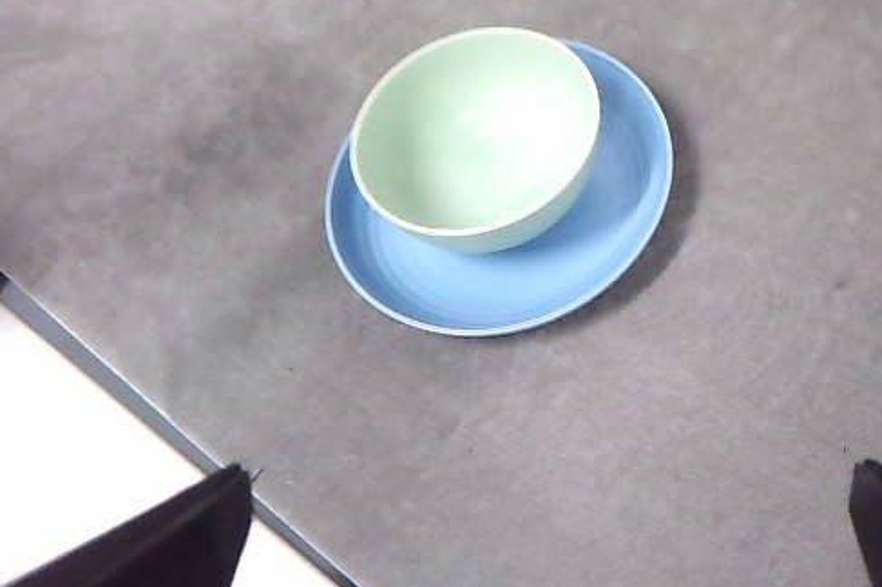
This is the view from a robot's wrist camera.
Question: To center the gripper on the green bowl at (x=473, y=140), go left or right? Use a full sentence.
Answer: With the gripper as reference, the green bowl sits to the left.

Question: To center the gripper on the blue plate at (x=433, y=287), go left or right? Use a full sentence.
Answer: With the gripper as reference, the blue plate sits to the left.

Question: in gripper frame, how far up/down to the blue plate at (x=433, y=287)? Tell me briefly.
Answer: It's 8.8 cm down in the gripper's frame.

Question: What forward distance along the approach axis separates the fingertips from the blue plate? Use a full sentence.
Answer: The forward offset of the blue plate from the gripper's fingertips along the tool axis is 31.7 cm.

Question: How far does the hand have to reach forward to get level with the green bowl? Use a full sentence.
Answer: Only counting the approach direction, the green bowl is forward of the fingertip plane by 37.3 cm.

